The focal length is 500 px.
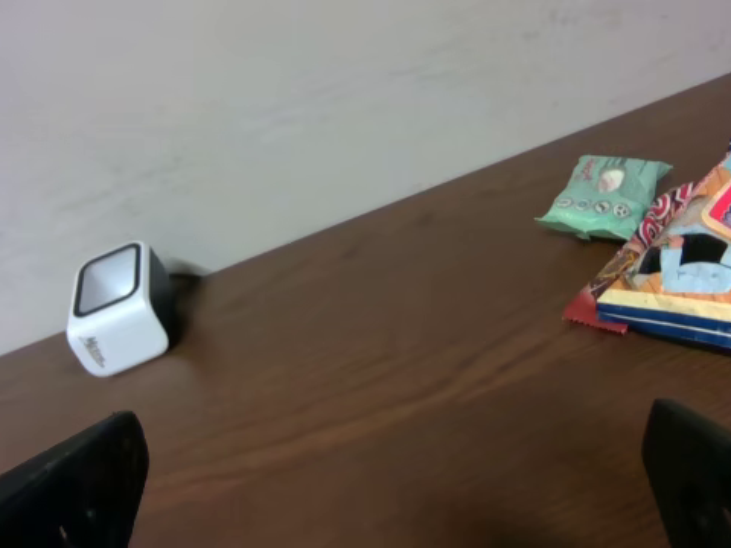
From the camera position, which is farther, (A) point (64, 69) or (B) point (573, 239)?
(A) point (64, 69)

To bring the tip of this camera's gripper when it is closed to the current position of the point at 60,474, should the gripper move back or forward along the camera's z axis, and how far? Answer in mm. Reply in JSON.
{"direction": "back", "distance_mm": 22}

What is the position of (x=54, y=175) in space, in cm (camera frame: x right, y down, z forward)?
(-34.1, -10.8, 55.0)

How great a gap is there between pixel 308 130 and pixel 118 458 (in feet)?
1.660

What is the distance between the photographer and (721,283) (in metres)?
0.262

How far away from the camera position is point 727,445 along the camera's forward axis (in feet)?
0.236

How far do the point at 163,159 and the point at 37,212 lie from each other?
159mm

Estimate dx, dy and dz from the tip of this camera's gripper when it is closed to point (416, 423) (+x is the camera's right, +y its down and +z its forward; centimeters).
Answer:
(2.9, 6.1, 21.8)

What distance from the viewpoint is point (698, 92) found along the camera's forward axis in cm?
55.9

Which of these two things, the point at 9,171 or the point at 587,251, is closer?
the point at 587,251

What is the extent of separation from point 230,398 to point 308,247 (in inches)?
9.03

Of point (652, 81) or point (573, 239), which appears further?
point (652, 81)

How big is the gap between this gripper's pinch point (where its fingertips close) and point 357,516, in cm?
20.7

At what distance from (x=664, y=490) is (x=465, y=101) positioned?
20.97 inches

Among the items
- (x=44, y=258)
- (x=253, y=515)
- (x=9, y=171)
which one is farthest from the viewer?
(x=44, y=258)

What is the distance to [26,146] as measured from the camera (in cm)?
53.3

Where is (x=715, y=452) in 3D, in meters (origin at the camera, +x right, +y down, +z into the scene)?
(0.054, 0.028, 0.074)

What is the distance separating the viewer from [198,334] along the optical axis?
1.676ft

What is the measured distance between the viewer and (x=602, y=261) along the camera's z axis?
37.8 cm

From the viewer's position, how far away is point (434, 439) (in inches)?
11.78

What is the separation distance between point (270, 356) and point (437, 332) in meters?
0.150

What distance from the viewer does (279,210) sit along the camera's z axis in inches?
23.49

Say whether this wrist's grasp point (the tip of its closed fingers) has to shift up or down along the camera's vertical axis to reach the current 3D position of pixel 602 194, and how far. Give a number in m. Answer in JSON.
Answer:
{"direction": "up", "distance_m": 0.102}

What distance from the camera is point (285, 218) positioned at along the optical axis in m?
0.602

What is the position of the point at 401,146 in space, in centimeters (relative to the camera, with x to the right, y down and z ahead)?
(4.2, -14.9, 57.6)

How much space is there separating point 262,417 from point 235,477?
49mm

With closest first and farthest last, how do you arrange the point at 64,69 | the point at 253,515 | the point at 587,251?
the point at 253,515
the point at 587,251
the point at 64,69
